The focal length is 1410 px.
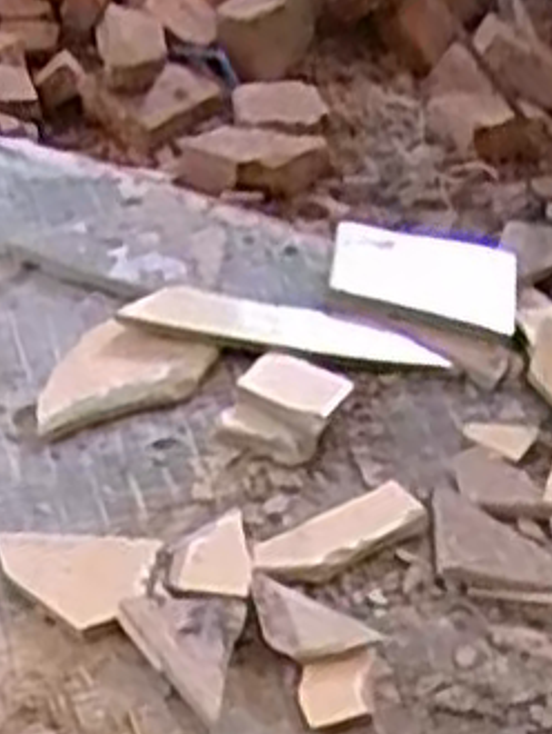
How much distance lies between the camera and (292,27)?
64.83 inches

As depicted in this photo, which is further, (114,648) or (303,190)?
(303,190)

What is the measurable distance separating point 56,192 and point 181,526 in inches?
16.56

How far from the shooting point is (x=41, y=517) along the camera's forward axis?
0.82 metres

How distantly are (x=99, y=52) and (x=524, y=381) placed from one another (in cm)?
78.7

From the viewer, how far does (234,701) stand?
70.8 cm

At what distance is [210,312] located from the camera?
983 millimetres

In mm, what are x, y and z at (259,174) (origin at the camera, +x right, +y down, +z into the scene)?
(-16, -177, 1336)

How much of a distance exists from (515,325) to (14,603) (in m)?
0.42

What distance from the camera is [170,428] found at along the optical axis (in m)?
0.90

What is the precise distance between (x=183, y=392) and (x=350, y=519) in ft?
0.54

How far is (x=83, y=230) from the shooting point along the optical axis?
1087 mm

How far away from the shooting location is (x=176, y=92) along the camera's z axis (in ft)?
4.76

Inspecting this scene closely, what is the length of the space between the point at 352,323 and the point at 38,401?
0.22 metres

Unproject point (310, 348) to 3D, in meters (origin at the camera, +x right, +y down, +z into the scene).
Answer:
(0.023, -0.012, 0.955)

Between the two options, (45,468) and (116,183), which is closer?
(45,468)

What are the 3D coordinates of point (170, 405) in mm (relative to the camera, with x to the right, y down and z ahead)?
(-69, 26, 918)

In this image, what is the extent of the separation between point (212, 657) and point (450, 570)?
0.15 meters

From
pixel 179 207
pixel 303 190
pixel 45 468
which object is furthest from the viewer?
pixel 303 190

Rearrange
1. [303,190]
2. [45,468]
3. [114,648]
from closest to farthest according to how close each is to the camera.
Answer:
1. [114,648]
2. [45,468]
3. [303,190]

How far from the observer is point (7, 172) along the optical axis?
118.5 centimetres

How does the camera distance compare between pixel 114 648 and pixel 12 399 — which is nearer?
pixel 114 648

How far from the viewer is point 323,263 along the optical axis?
108.3cm
